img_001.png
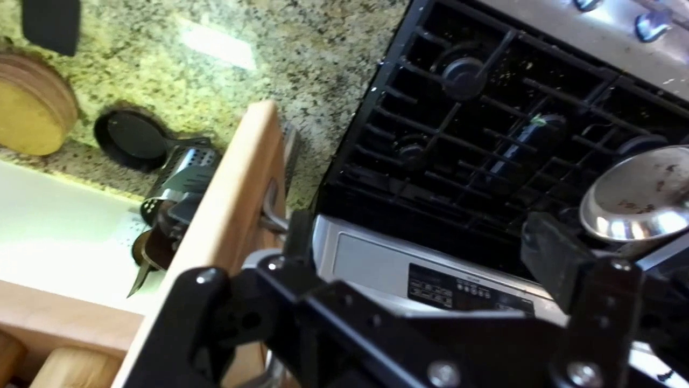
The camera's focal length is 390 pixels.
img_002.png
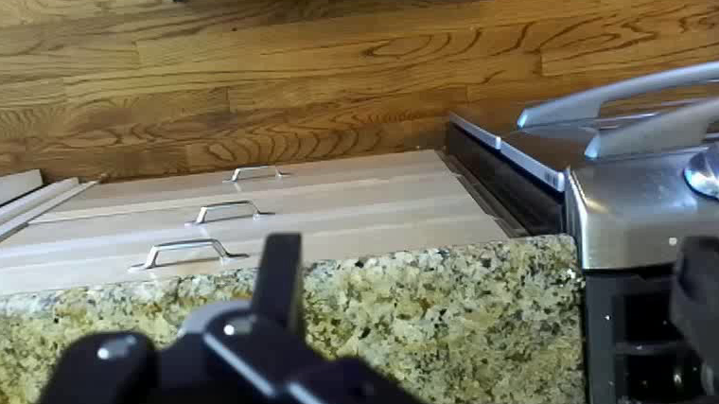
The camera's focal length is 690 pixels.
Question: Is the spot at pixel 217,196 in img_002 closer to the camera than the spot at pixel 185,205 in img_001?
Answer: No

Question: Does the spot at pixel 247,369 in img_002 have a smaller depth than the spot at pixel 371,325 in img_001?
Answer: No

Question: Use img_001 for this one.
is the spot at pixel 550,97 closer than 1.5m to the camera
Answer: Yes

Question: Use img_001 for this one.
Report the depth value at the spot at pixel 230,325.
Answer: Approximately 0.112m

